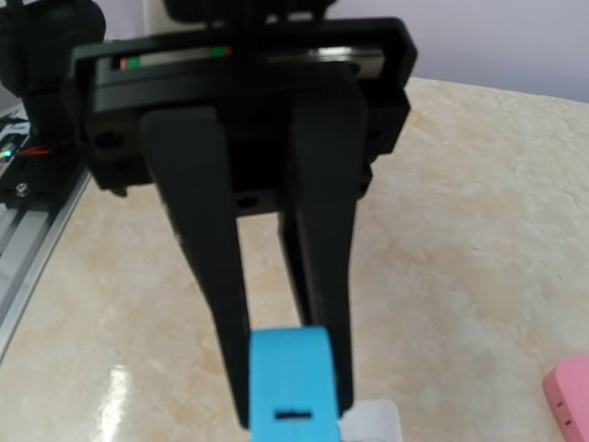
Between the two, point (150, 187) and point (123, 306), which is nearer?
point (123, 306)

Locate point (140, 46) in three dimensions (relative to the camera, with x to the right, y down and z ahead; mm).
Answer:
(-40, -46, 117)

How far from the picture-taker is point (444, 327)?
30.8 cm

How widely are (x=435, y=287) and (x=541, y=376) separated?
3.79 inches

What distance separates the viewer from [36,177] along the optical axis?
0.376 metres

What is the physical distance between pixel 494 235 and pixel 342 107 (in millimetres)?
302

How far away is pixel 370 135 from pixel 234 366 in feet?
0.281

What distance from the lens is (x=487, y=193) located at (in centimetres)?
40.6

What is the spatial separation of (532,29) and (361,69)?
1.739ft

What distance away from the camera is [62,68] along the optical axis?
0.341 meters

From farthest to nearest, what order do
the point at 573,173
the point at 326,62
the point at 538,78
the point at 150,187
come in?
the point at 538,78
the point at 573,173
the point at 150,187
the point at 326,62

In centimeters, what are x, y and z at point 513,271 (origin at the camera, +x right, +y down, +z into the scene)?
(17.4, 3.9, 34.5)

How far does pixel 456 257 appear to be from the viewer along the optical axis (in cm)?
35.2

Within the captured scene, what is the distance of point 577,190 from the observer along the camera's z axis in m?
0.418

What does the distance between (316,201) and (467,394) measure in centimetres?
22.6

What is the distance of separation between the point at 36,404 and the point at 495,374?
0.290m

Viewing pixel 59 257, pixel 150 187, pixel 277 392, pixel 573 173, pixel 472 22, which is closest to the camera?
pixel 277 392

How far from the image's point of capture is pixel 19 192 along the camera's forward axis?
0.359 meters

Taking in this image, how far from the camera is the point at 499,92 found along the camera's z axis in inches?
21.23

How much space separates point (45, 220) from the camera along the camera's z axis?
358 mm

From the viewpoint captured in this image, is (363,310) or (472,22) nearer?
(363,310)

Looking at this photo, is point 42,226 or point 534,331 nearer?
point 534,331

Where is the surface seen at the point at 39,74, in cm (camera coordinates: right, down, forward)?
(-19.6, -11.5, 33.2)
